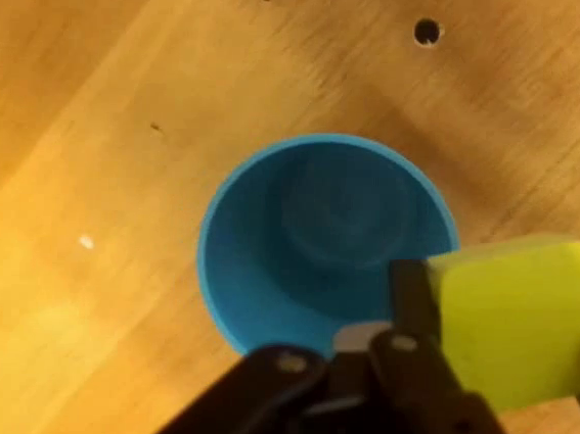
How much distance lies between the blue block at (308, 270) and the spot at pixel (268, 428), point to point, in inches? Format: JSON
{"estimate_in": null}

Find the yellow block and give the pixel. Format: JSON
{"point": [517, 328]}

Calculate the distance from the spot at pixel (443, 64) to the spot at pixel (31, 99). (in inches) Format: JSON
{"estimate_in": 6.3}

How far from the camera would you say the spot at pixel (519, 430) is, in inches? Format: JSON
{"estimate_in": 11.8}

